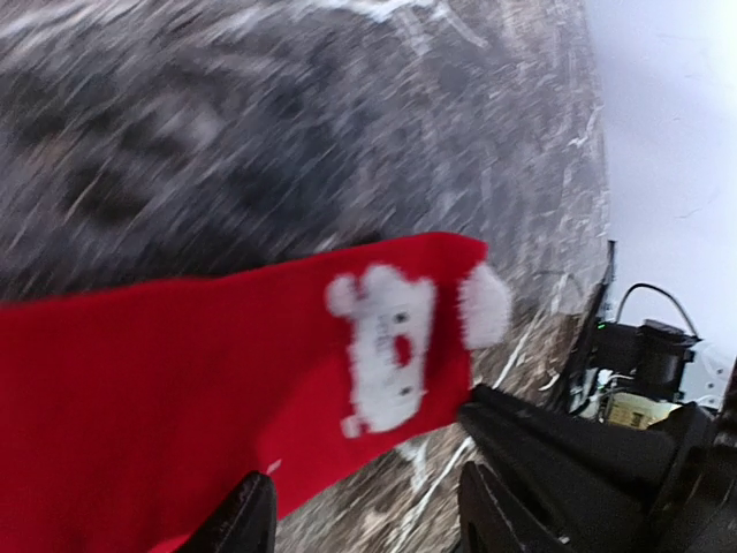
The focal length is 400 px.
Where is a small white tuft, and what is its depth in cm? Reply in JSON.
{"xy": [485, 296], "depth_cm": 13.0}
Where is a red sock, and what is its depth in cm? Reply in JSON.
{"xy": [146, 394], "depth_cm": 8.0}
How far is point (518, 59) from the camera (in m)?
0.21
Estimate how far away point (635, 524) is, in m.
0.08
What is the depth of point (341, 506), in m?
0.14
